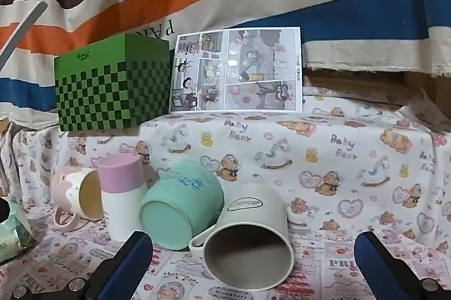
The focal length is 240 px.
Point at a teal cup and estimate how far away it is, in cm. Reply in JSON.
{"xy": [180, 208], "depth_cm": 24.8}
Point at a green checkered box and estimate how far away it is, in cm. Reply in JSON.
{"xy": [113, 81], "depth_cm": 27.8}
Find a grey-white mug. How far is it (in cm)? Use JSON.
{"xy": [253, 240], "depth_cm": 30.0}
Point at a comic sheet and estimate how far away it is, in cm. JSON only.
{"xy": [239, 71], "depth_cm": 38.5}
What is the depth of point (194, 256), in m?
0.270
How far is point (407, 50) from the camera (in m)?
0.257
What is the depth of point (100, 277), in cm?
6.5
